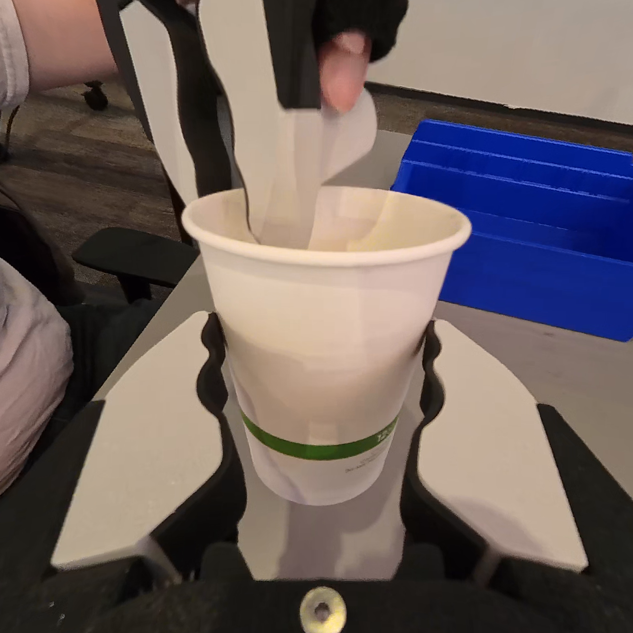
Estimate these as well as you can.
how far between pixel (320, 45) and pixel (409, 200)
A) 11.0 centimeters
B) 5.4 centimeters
B) 5.4 centimeters
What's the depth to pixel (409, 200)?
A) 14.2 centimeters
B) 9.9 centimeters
A) 14.2 centimeters
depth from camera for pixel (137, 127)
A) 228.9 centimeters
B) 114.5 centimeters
A) 228.9 centimeters
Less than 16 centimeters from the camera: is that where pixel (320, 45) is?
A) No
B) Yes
B) Yes
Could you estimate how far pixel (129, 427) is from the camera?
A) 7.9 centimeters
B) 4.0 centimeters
A) 7.9 centimeters
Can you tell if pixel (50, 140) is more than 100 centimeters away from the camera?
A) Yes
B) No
A) Yes
